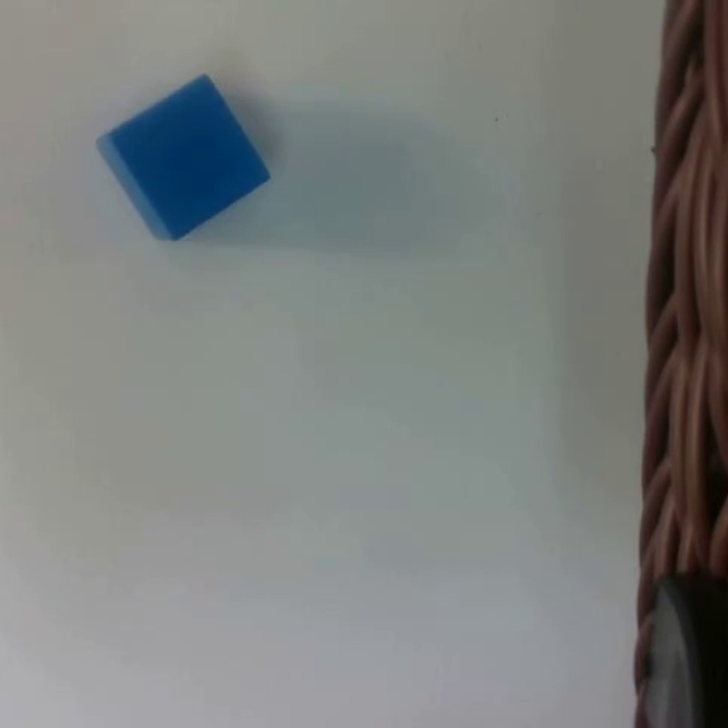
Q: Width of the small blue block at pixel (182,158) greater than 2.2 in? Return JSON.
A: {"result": false}
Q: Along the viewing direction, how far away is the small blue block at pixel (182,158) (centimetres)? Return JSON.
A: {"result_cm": 23.7}
